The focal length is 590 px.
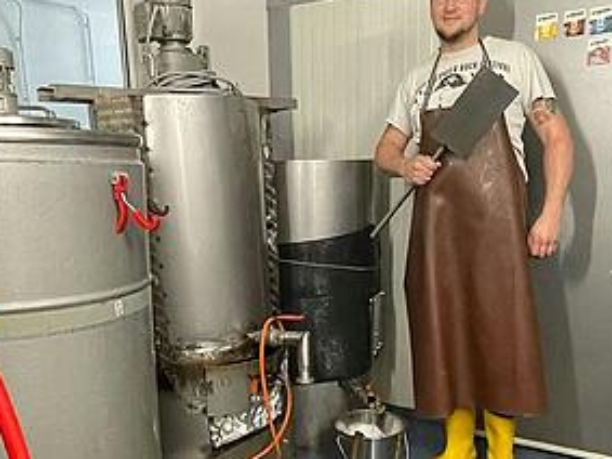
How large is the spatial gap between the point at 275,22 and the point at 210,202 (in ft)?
4.34

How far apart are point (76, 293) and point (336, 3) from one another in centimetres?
177

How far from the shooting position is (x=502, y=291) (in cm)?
175

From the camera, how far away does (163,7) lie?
186 centimetres

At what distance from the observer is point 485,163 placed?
69.2 inches

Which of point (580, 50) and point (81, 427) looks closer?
point (81, 427)

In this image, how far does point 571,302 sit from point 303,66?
1.43 m

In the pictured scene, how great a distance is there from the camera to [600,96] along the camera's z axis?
6.54 feet

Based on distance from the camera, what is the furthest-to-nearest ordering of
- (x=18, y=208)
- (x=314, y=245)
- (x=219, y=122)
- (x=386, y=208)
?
(x=386, y=208) → (x=314, y=245) → (x=219, y=122) → (x=18, y=208)

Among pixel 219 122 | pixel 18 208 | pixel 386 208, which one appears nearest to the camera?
pixel 18 208

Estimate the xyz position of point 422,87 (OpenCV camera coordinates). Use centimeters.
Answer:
(38, -45, 193)

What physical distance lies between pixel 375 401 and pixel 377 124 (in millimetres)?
1092

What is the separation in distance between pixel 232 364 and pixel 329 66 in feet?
4.57

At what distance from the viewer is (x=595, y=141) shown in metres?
2.01

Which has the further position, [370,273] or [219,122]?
[370,273]

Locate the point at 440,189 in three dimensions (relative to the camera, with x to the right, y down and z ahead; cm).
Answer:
(41, -12, 181)

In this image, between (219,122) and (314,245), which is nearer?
(219,122)

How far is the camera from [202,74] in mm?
1720

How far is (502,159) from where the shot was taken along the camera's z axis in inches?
69.0

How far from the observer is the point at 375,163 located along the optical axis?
2.08 meters

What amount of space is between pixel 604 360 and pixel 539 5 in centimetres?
124

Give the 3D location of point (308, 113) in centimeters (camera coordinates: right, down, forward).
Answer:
(1, -49, 258)

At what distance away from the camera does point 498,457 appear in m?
1.82
